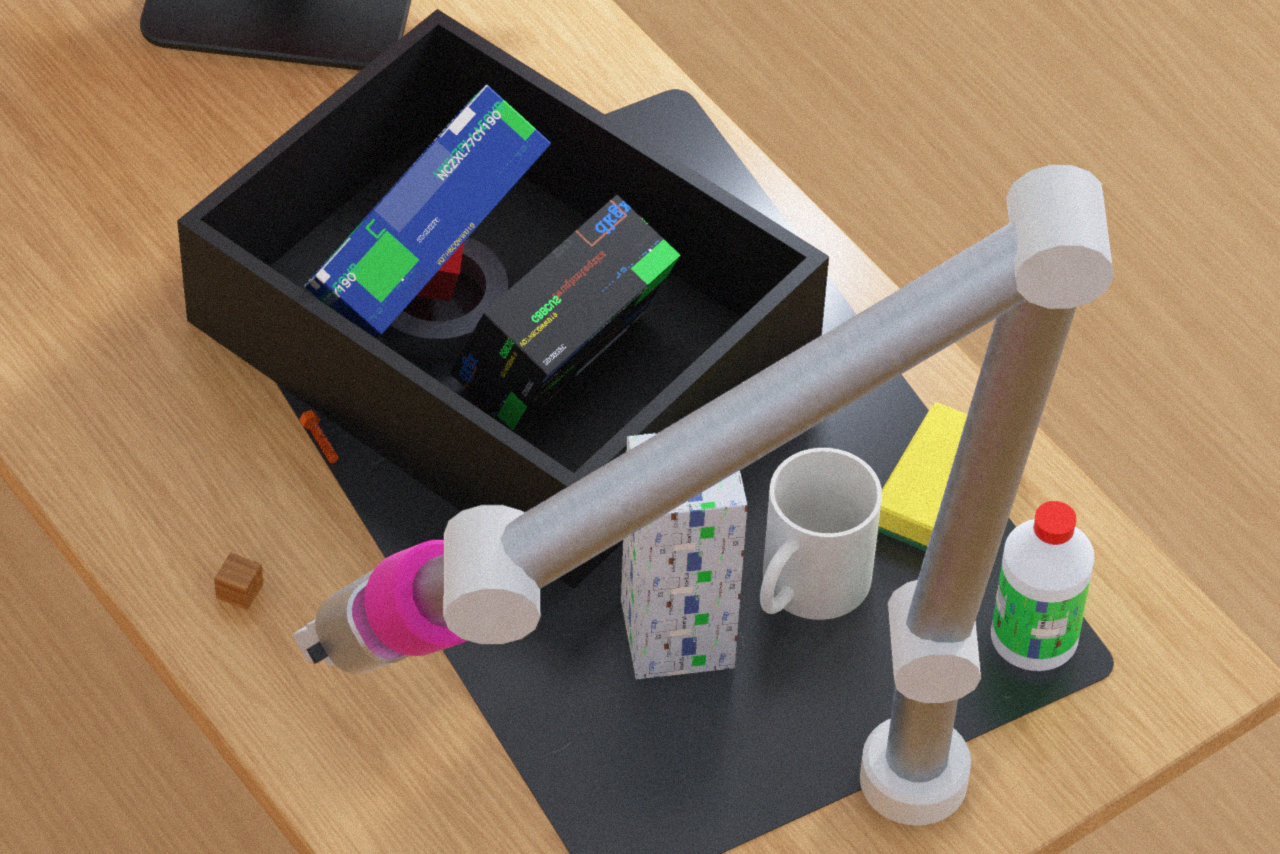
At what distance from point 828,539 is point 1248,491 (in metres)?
1.31

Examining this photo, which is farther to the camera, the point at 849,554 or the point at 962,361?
the point at 962,361

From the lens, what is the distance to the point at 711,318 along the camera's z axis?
3.11m

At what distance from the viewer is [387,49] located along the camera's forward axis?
3.12 meters

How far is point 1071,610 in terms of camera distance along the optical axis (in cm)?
286.1

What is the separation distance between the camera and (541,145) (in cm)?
300.6

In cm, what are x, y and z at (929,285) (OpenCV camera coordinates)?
(17.5, -8.6, 237.5)

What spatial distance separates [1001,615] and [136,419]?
0.69 metres

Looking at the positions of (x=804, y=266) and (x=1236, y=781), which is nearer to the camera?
(x=804, y=266)

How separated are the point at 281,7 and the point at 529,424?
1.606 ft

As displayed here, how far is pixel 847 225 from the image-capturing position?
4.29 m

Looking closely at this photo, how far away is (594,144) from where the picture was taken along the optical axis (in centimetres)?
309.9

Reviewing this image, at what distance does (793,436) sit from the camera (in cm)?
240.5

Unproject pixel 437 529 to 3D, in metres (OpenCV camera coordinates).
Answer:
(-0.154, 0.078, 2.979)

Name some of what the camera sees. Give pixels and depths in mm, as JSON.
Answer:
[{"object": "mug", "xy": [820, 534], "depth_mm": 2856}, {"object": "cube", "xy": [238, 581], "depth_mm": 2914}]

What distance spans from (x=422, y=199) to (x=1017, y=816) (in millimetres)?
648

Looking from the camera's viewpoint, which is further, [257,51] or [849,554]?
[257,51]

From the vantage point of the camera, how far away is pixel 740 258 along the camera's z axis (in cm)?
306.1
